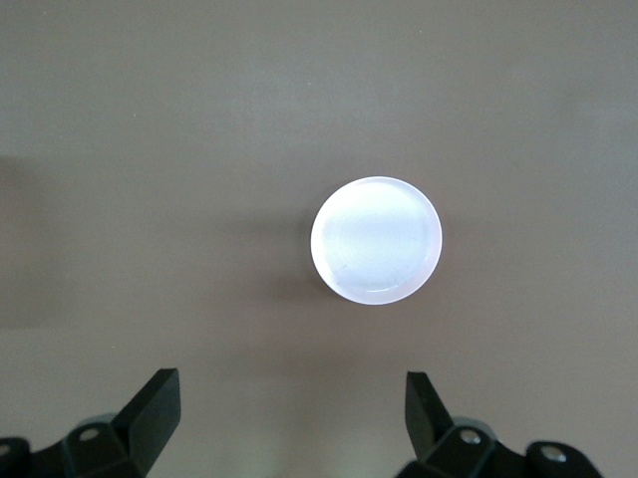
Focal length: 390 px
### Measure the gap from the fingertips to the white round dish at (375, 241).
40.8 centimeters

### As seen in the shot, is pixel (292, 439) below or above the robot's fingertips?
below

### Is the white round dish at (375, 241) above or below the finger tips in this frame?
above

